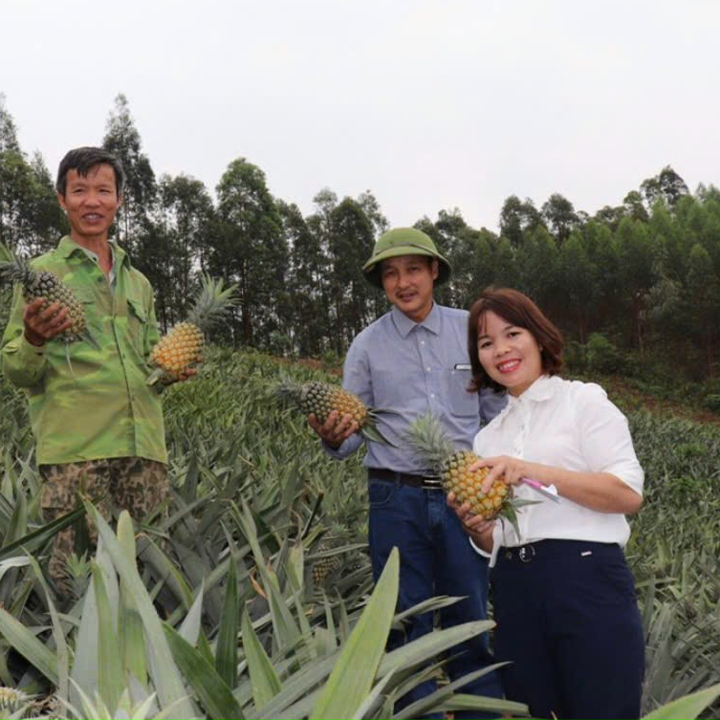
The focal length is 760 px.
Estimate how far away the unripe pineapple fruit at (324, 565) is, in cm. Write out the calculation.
Edges: (337, 546), (311, 577)
Real span ≈ 14.0 cm
Span in pixels = sqrt((337 - 311)^2 + (577 - 546)^2) = 40 px
Distance = focal length * real span / span in pixels = 760 * 14.0 / 40 = 266.0 cm
